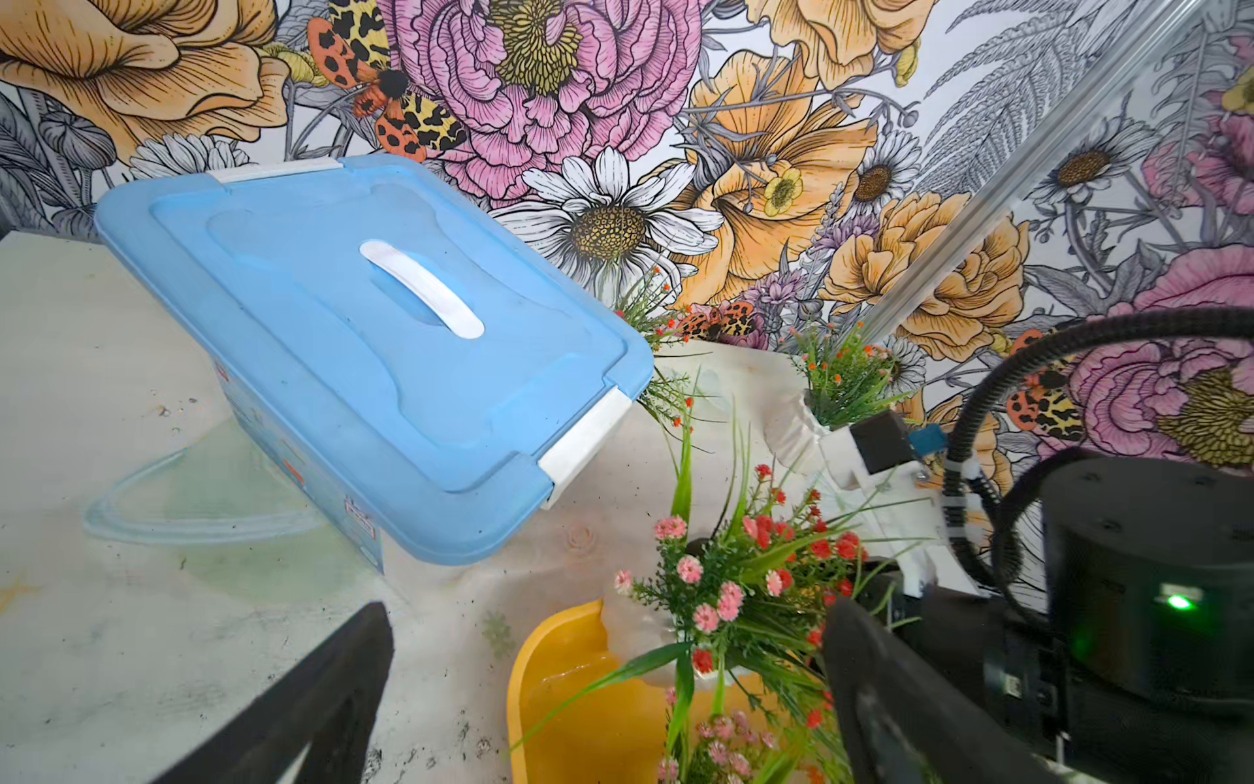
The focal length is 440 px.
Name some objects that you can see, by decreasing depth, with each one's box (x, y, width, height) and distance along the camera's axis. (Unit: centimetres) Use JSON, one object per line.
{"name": "white flower pot", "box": [764, 390, 67, 87], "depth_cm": 62.1}
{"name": "yellow plastic bin", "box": [507, 600, 241, 184], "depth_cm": 34.4}
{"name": "blue plastic storage box", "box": [96, 154, 557, 419], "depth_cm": 27.2}

